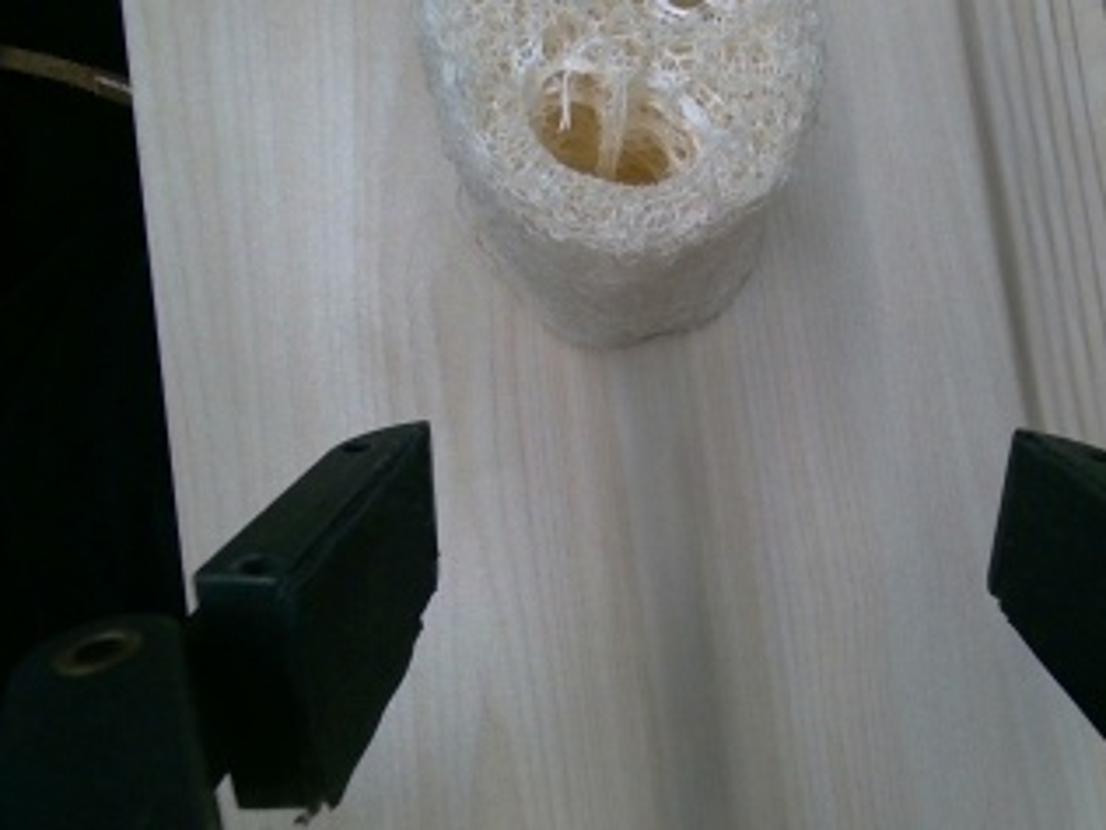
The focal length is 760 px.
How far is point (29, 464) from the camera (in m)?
0.264
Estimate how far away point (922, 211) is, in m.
0.187
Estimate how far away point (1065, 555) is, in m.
0.084
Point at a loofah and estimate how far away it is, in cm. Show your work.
Pixel: (628, 96)
Edge pixels: (456, 168), (789, 168)
Size in pixels = 789 - 456 = 333 px
Actual size ≈ 4.9 cm
Depth = focal length · actual size / size in pixels = 760 · 4.9 / 333 = 11.2 cm
